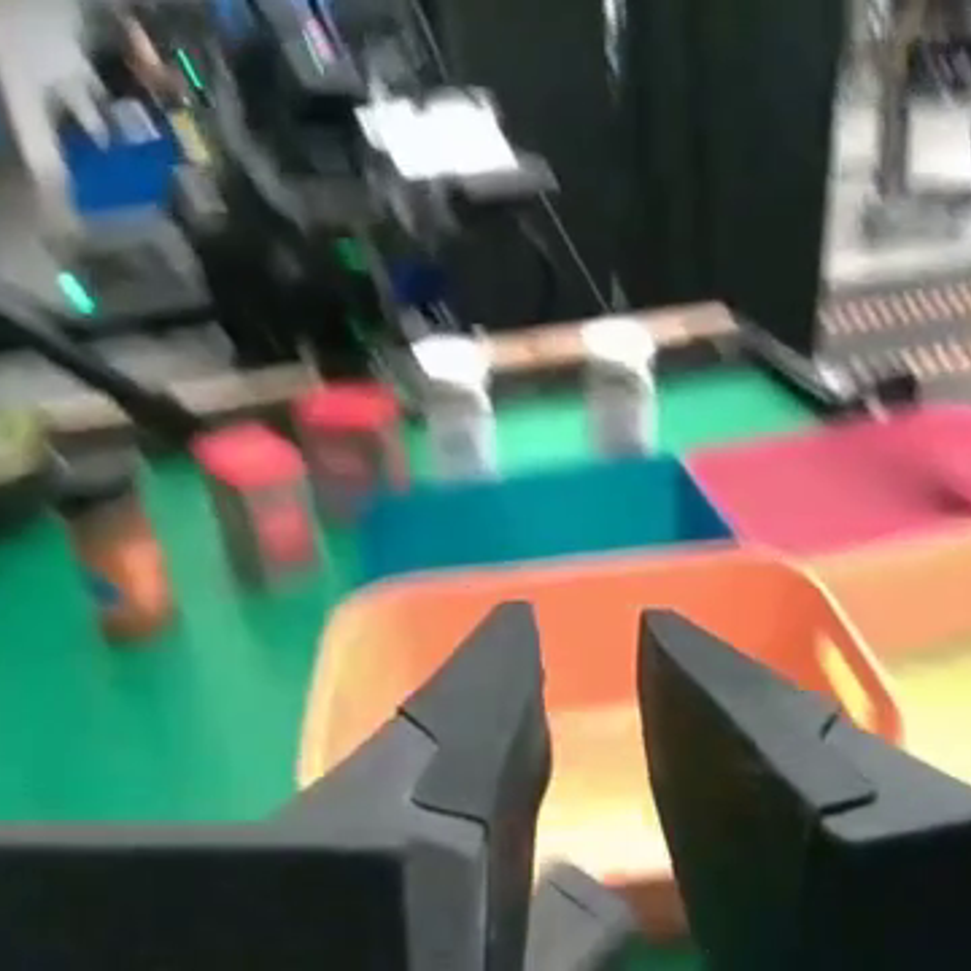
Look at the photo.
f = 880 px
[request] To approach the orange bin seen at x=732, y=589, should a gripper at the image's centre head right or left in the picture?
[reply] right
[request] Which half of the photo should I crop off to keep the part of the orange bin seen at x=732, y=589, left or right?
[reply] left
